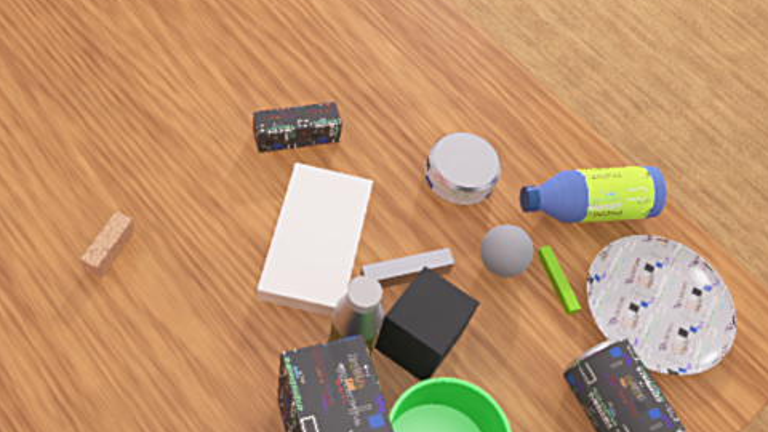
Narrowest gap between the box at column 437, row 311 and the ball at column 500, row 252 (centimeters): 7.2
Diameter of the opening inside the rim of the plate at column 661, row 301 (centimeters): 16.6
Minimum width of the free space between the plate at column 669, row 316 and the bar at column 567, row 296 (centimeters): 1.0
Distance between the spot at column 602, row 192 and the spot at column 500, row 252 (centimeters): 14.7
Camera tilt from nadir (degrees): 34
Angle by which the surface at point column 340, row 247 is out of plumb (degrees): 90
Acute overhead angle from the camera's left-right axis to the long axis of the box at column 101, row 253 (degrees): 67
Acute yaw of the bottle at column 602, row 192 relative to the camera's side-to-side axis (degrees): 9
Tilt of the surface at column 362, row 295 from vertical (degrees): 89
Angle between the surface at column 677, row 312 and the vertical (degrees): 90
